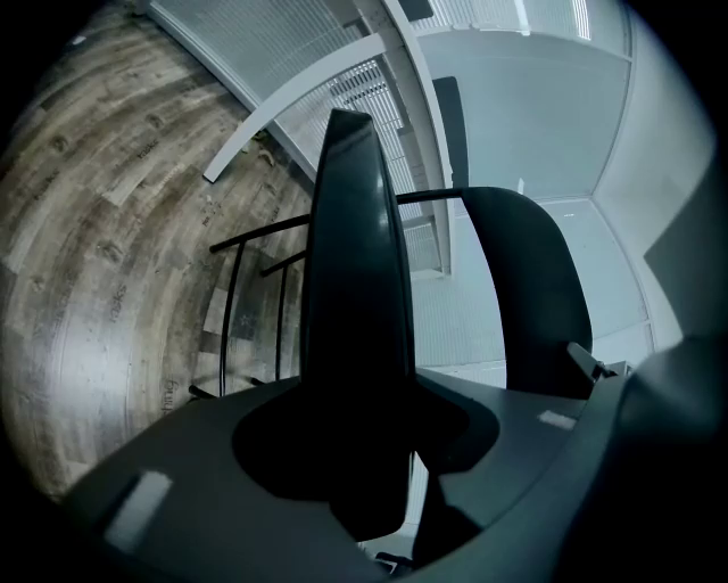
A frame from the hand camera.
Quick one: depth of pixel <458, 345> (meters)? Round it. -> About 0.95m from the camera.
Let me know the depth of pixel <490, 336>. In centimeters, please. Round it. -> The camera is 88cm from pixel <490, 336>.
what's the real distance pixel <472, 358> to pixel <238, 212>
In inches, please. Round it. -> approx 56in
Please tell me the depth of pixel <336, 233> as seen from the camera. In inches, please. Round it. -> About 4in.
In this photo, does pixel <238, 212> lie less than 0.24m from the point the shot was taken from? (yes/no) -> No.
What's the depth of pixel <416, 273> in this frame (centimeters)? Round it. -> Looks like 116cm.
